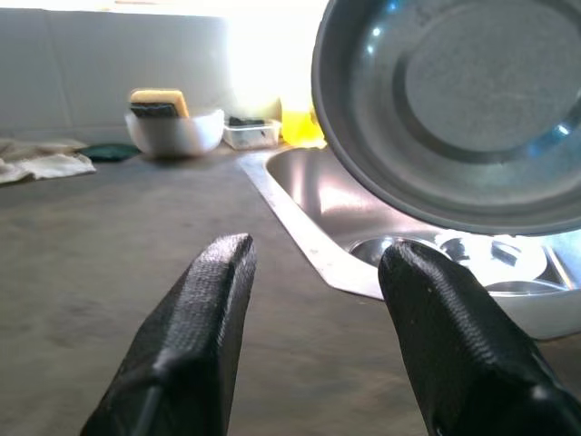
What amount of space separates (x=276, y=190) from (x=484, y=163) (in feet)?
0.790

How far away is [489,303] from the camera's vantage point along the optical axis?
6.6 cm

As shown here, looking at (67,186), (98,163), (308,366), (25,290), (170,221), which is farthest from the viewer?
(98,163)

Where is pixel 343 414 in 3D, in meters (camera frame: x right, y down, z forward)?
(0.019, 0.075, 0.139)

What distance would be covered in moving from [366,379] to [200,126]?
0.409 metres

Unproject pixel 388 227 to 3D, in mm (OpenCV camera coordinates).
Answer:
(169, 18, 664)

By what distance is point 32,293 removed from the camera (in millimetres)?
224

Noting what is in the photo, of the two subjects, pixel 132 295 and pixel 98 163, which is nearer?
pixel 132 295

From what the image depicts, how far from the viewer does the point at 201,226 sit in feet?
1.030

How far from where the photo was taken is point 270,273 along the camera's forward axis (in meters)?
0.237

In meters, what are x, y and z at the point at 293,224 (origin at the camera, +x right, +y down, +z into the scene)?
(-0.001, 0.006, 0.310)

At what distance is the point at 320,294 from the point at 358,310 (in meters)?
0.025

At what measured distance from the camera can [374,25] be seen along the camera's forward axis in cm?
21.0

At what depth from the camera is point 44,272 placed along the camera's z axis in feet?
0.814

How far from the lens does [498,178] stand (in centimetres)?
18.2

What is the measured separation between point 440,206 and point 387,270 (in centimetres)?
9.0

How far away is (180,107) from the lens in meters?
0.463

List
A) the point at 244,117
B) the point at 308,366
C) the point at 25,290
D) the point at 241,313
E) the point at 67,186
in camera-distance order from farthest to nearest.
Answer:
1. the point at 244,117
2. the point at 67,186
3. the point at 25,290
4. the point at 308,366
5. the point at 241,313

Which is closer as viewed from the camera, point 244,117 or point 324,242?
point 324,242

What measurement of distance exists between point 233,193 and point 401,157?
0.752ft

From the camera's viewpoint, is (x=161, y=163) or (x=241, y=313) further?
(x=161, y=163)

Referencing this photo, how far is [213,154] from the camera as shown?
1.825 ft

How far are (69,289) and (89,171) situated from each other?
0.993ft
